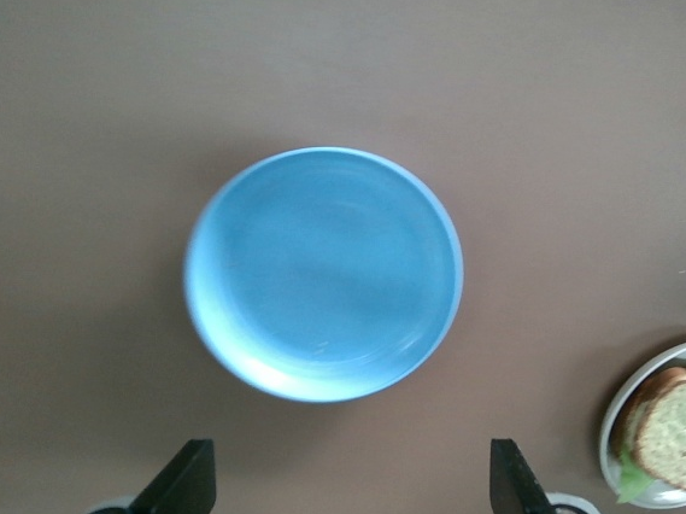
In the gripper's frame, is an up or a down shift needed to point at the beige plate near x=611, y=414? Down
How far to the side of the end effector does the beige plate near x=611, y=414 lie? Right by 22.6 cm
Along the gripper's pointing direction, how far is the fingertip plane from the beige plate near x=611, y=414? 27.0 cm
